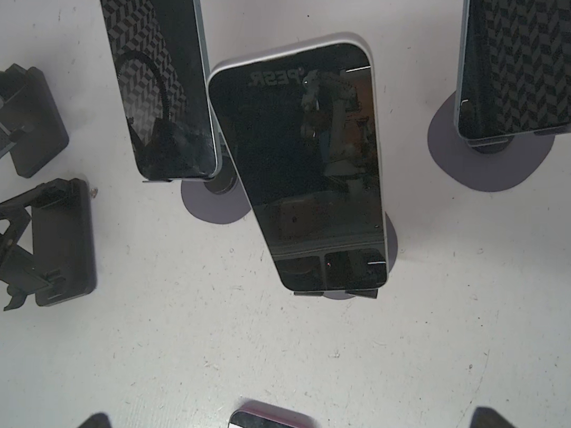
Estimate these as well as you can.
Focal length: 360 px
Operator: nearer the camera? point x=246, y=332 or point x=265, y=53
Robot: point x=265, y=53
Operator: nearer the camera? point x=317, y=399 or point x=198, y=44
Robot: point x=198, y=44
Operator: nearer the camera? point x=313, y=249 or point x=207, y=156
Robot: point x=313, y=249
